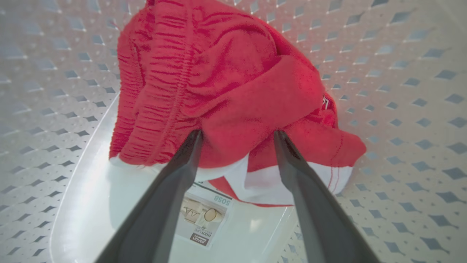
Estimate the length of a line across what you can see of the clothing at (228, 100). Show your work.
Physical span: about 17.0 cm
Edge pixels: (120, 68), (360, 140)
Apparent span = sqrt((360 - 120)^2 + (140 - 68)^2) = 251 px
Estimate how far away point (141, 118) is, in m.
0.10
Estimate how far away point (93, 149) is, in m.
0.13
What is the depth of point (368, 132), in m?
0.14
